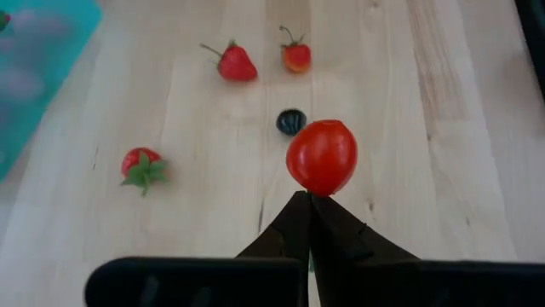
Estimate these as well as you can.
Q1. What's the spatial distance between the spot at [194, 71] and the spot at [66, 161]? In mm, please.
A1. It comes to 153 millimetres.

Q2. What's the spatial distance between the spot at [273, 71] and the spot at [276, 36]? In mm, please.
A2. It comes to 42 millimetres.

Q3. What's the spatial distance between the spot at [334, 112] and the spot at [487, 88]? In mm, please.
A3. It comes to 136 millimetres.

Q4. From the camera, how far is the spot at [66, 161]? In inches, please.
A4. Its depth is about 10.5 inches.

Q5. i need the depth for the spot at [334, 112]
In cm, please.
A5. Roughly 25.0 centimetres.

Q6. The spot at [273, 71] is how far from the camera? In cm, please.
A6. Close to 27.1 centimetres.

